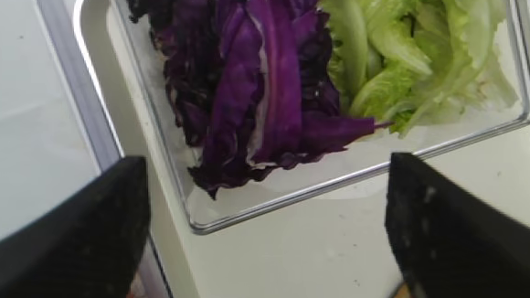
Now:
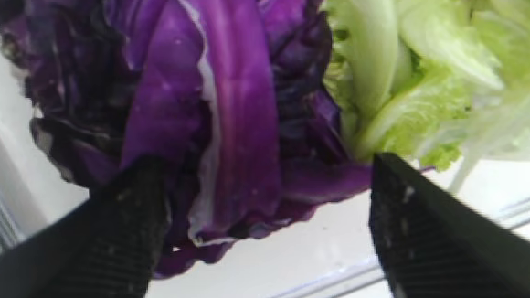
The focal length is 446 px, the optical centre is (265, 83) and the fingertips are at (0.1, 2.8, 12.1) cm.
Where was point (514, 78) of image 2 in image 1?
[440, 69]
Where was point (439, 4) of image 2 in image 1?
[391, 24]
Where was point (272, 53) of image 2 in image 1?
[298, 49]
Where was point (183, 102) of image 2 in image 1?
[249, 74]
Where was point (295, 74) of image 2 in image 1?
[311, 61]
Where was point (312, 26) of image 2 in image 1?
[320, 34]
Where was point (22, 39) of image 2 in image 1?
[168, 39]
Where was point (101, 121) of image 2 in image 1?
[203, 86]
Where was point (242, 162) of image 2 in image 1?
[280, 107]
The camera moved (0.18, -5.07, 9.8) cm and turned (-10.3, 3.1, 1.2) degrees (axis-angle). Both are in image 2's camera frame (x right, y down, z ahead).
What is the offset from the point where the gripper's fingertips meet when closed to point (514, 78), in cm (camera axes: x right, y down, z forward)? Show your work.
Match in image 1: (440, 69)
Lens distortion: small
With the camera's turn undone = (440, 69) rotated by (10.3, -3.1, -1.2) degrees = (415, -15)
Disparity in x = 415 - 514 = -99 px
Pixels from centre = 415 - 265 = 150 px
Depth = (focal length · move right - pixels from centre · move ahead) / disparity = (446 · 0.18 - 150 · 9.8) / (-99) = (80.28 - 1470) / (-99) = -1389.72 / (-99) = 14.0 cm
Right of the camera = (x - centre x) · depth / focal length = (514 - 265) · 14.0 / 446 = 7.8 cm
Down from the camera = (y - centre y) · depth / focal length = (78 - 83) · 14.0 / 446 = -0.2 cm
From the fingertips = (right, down, depth) - fingertips = (7.8, -0.2, 14.0) - (0.1, 2.8, 12.1) = (7.7, -3.0, 1.9) cm
Between the fingers? no
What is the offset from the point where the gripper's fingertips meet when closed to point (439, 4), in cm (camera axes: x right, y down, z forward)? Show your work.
Match in image 1: (391, 24)
Lens distortion: small
With the camera's turn undone = (391, 24) rotated by (10.3, -3.1, -1.2) degrees = (368, -62)
Disparity in x = 368 - 439 = -71 px
Pixels from centre = 368 - 265 = 103 px
Depth = (focal length · move right - pixels from centre · move ahead) / disparity = (446 · 0.18 - 103 · 9.8) / (-71) = (80.28 - 1009.4) / (-71) = -929.12 / (-71) = 13.1 cm
Right of the camera = (x - centre x) · depth / focal length = (439 - 265) · 13.1 / 446 = 5.1 cm
Down from the camera = (y - centre y) · depth / focal length = (4 - 83) · 13.1 / 446 = -2.3 cm
From the fingertips = (right, down, depth) - fingertips = (5.1, -2.3, 13.1) - (0.1, 2.8, 12.1) = (5.0, -5.1, 1.0) cm
Between the fingers? no
